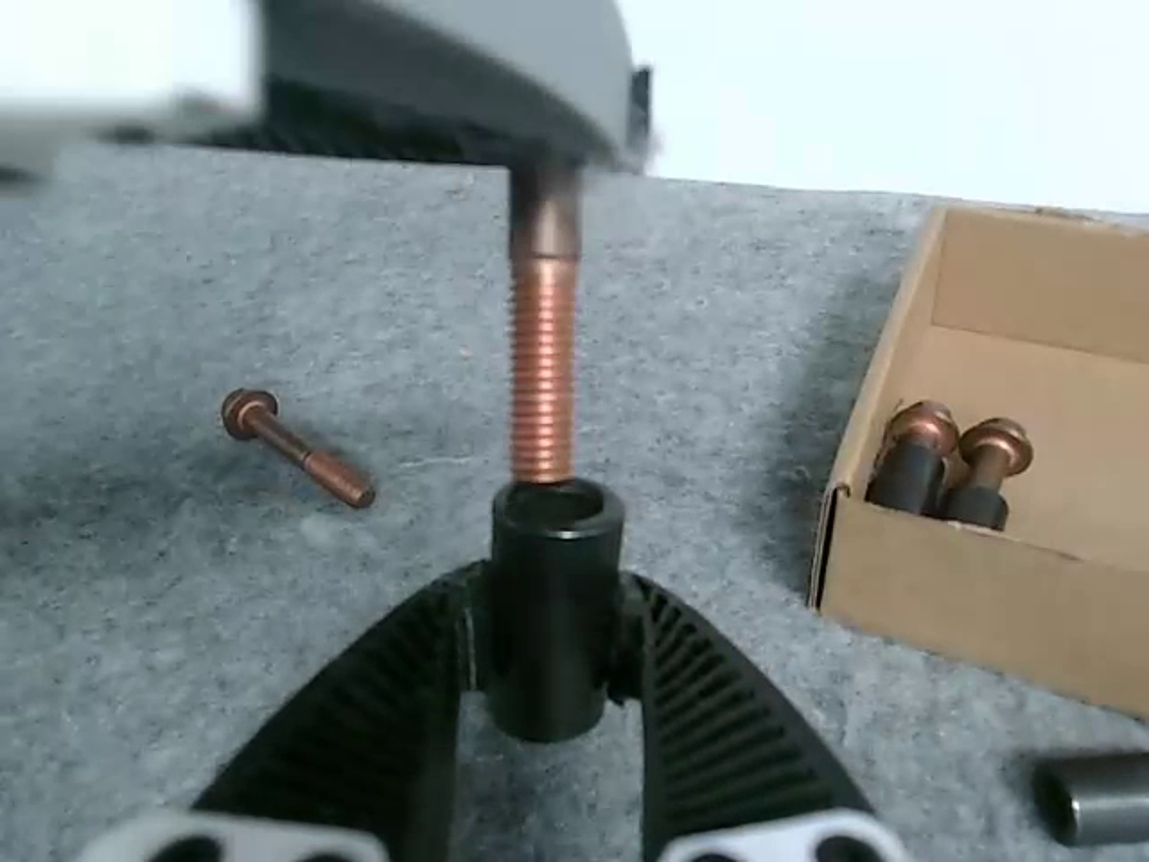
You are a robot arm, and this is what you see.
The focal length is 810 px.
Identify whichever of the loose copper bolt at column 297, row 449 and the copper hex-head bolt at column 541, row 340 lies farther from the camera.
The loose copper bolt.

checking depth order, the brown cardboard box at column 970, row 575 or the upright black cylindrical sleeve at column 559, row 539 nearer the camera?
The upright black cylindrical sleeve.

What is the true length of the copper hex-head bolt at column 541, row 340, not its size in pixels?
~4.2 cm.

